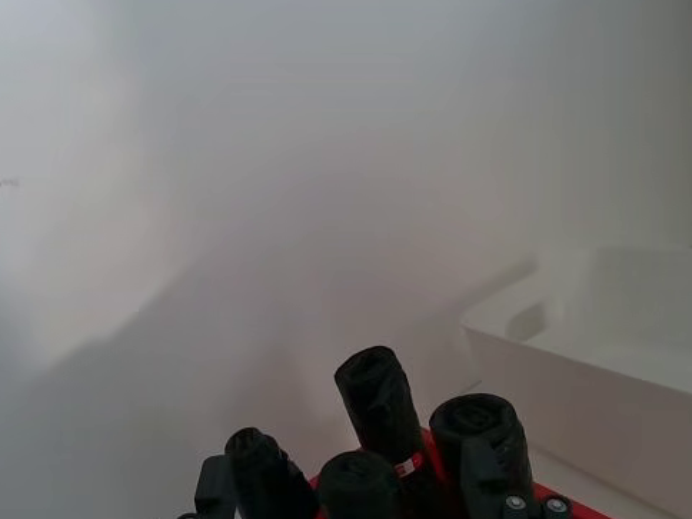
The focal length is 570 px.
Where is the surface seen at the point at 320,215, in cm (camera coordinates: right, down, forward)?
(-2.3, -4.0, 52.0)

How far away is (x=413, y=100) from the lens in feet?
1.831

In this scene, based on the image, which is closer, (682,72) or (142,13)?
(142,13)

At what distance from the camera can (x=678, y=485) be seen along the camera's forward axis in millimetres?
375

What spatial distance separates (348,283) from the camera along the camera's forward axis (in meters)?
0.540

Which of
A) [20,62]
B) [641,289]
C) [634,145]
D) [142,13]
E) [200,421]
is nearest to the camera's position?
[20,62]

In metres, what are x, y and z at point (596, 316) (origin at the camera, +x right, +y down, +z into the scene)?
(0.262, 0.060, 0.595)

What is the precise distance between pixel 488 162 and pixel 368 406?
348 millimetres

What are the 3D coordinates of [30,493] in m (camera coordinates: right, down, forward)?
(-0.242, 0.180, 0.413)

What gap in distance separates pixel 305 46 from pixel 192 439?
0.356m

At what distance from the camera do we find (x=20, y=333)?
40.5cm

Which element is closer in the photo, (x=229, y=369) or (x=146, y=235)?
(x=146, y=235)

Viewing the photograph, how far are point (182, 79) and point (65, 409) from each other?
276 millimetres

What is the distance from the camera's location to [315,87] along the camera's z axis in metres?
0.508

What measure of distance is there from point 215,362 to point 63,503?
16.0cm

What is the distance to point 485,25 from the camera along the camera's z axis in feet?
1.933

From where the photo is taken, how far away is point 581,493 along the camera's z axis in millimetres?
435

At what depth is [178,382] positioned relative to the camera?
46.5cm

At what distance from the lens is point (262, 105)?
19.11 inches

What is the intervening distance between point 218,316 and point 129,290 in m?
0.077

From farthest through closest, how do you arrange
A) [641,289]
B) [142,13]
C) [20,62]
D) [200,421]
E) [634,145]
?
[634,145], [641,289], [200,421], [142,13], [20,62]

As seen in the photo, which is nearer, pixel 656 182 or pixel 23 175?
pixel 23 175

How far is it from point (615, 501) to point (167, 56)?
0.484 m
